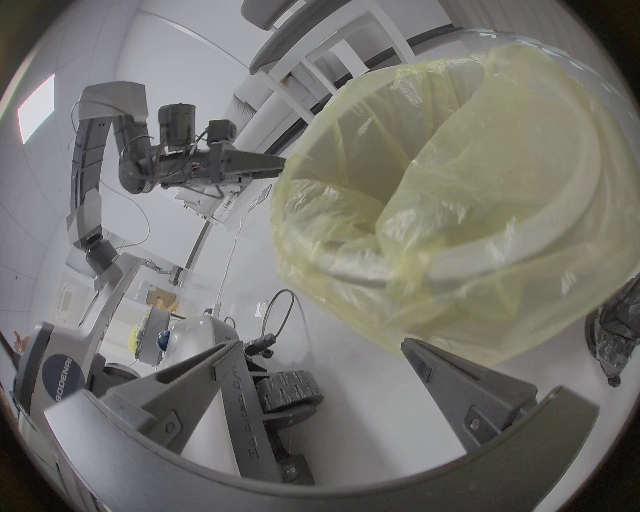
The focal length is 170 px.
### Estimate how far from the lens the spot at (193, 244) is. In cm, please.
319.5

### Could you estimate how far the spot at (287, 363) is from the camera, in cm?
37.5

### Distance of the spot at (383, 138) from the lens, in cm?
15.8

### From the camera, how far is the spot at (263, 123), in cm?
116.2

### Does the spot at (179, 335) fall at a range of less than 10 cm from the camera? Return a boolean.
false

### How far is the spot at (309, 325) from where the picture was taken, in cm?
38.5

